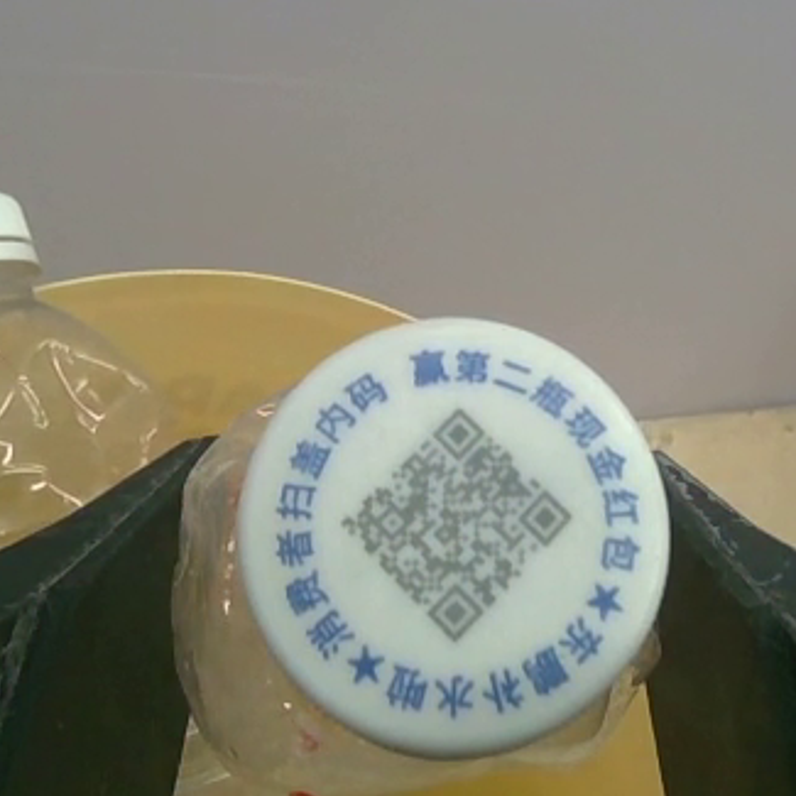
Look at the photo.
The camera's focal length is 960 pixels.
Question: Would you need to add to the pale yellow plastic bin seen at (x=226, y=336)'s x-coordinate to reach the centre's x?
Answer: Yes.

Question: To push the pale yellow plastic bin seen at (x=226, y=336) aside, should the gripper travel along the left or right part of the frame?
Answer: Left.

